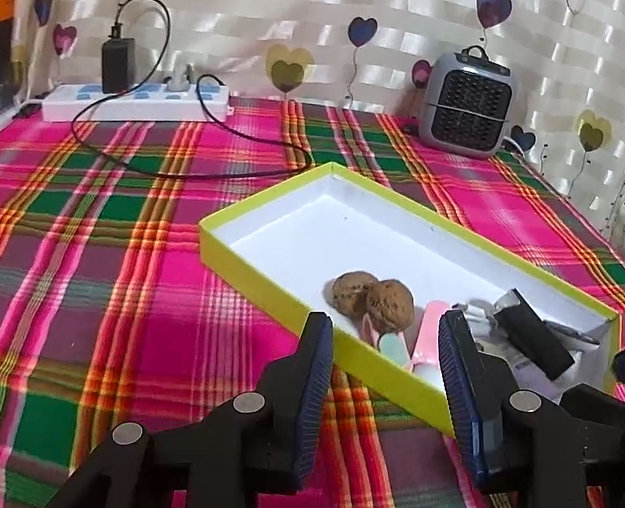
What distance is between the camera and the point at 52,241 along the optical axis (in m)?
0.277

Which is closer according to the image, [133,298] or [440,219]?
[133,298]

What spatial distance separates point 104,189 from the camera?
1.115ft

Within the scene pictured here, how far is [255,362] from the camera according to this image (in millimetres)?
231

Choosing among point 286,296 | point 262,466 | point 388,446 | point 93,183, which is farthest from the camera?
point 93,183

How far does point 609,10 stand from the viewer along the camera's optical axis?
44.1 centimetres

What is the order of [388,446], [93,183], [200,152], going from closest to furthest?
[388,446] < [93,183] < [200,152]

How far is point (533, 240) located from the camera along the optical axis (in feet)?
1.232

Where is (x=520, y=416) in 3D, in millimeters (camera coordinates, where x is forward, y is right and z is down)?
(69, 40, 33)

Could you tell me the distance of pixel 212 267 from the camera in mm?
281

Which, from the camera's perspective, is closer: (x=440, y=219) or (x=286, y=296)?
(x=286, y=296)

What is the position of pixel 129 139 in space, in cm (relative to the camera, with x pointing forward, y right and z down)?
(42.2, -21.1, -12.2)

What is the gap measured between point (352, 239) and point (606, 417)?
24.2 centimetres

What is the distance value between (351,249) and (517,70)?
1.508 ft

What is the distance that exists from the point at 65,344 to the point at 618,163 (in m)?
0.838

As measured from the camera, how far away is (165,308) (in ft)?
0.824

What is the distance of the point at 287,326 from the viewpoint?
0.818 feet

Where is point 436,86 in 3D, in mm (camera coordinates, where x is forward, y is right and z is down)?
(474, 153, -213)

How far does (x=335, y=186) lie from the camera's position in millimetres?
369

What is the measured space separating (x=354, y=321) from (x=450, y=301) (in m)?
0.078

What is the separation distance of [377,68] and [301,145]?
0.197 meters

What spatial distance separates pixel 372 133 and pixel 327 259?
0.283 metres

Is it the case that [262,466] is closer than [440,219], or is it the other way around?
[262,466]
